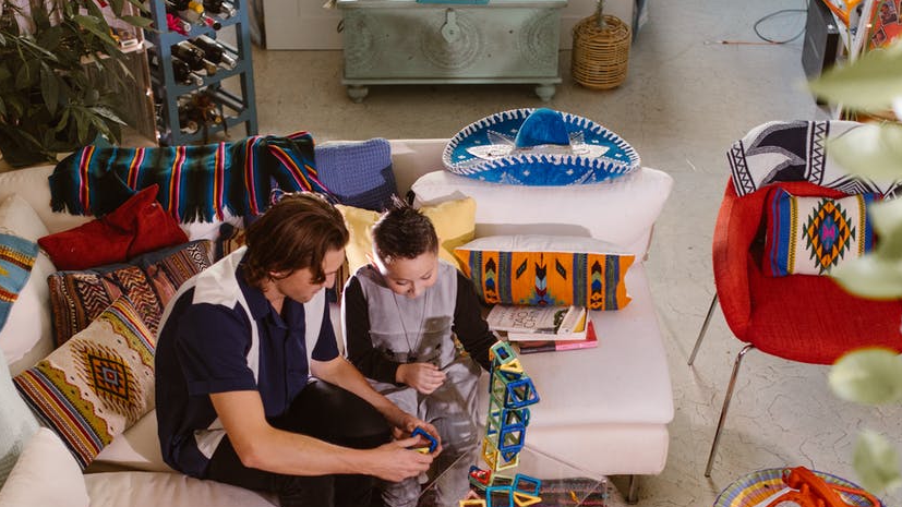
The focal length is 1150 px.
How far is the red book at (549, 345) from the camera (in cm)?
325.0
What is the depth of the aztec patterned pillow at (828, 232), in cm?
338.3
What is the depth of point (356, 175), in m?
3.584
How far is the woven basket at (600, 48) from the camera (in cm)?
550.0
